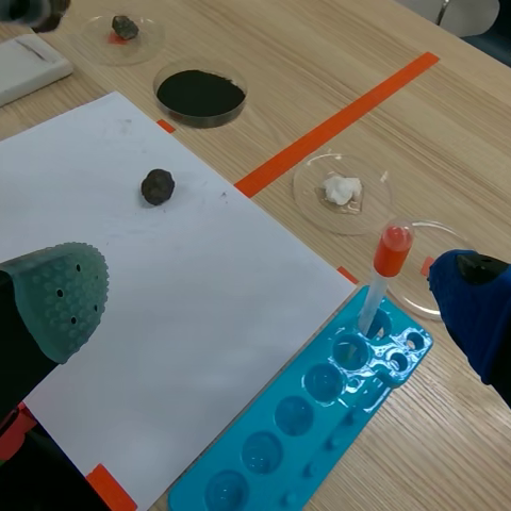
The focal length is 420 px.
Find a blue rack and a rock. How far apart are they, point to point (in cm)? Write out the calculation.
Blue rack: pixel (281, 437), depth ≈ 24.9 cm
Rock: pixel (158, 186), depth ≈ 32.7 cm
Difference across the image ≈ 19.2 cm
Depth difference = 32.7 − 24.9 = 7.8 cm
Distance = √(difference across the image² + depth difference²) = √(19.2² + 7.8²) = 20.7 cm
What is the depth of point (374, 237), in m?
0.35
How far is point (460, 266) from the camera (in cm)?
10.1
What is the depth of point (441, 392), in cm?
29.3
